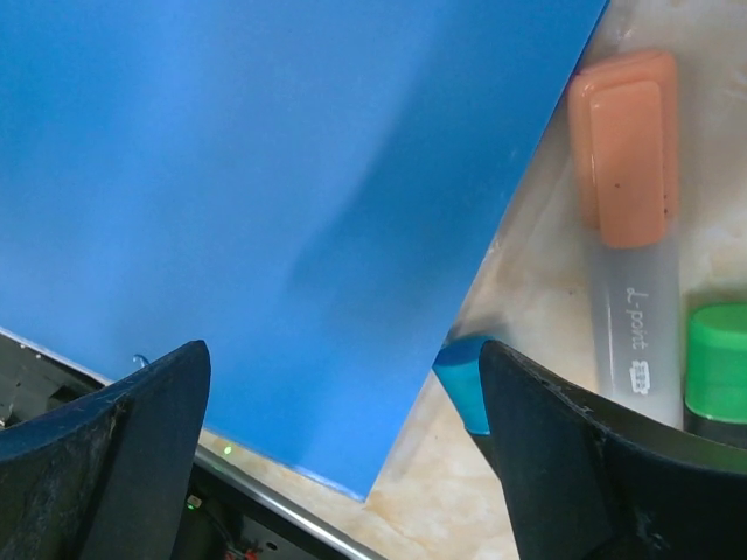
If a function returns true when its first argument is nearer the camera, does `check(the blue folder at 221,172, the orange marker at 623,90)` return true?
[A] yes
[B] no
B
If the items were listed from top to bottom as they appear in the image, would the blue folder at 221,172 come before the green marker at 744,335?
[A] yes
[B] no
A
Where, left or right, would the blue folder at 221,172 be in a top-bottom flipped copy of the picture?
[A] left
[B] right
A
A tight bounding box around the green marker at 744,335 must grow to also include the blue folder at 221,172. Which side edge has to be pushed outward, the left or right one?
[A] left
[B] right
A
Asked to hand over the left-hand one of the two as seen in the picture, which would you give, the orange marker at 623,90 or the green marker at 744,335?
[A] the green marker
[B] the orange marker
B
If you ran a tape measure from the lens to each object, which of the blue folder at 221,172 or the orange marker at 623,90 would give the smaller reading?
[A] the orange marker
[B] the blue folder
A
